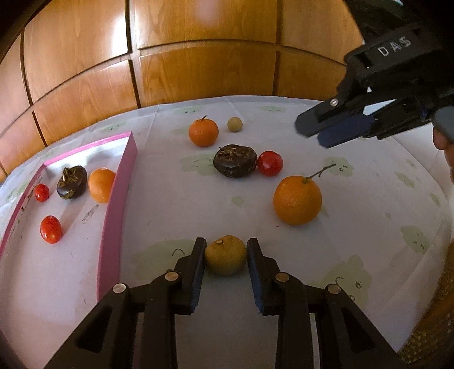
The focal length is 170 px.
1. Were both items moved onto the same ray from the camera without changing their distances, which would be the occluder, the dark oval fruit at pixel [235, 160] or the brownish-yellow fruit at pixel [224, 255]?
the brownish-yellow fruit
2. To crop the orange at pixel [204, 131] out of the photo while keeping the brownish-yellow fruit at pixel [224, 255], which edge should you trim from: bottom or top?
top
